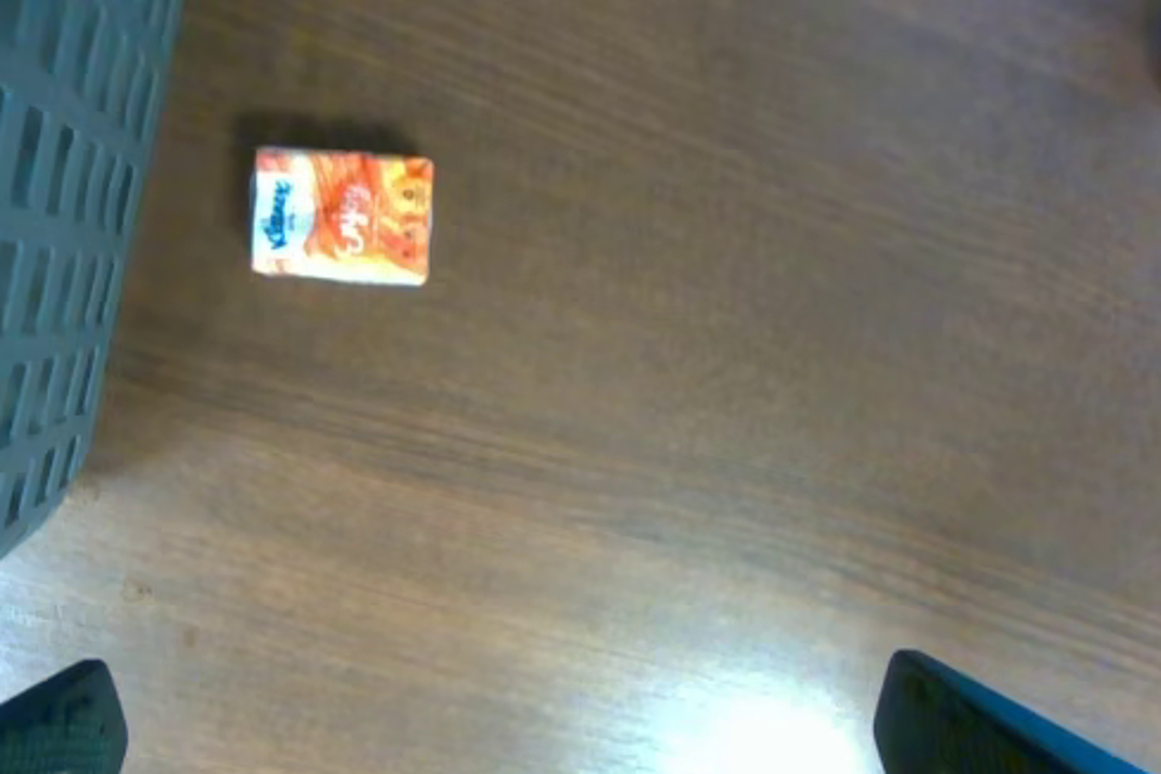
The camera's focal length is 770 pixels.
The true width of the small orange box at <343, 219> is 5.3 centimetres.
